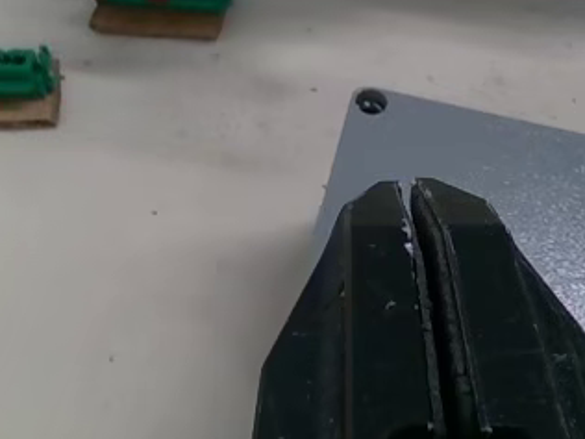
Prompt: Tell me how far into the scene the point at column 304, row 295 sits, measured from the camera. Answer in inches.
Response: 2.9 in

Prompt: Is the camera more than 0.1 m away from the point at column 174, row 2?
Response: Yep

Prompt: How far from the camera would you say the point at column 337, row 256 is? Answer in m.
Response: 0.078 m

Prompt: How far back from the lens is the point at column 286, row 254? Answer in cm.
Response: 21.2 cm

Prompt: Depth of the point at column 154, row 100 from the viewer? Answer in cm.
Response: 23.7 cm

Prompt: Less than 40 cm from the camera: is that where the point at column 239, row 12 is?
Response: Yep

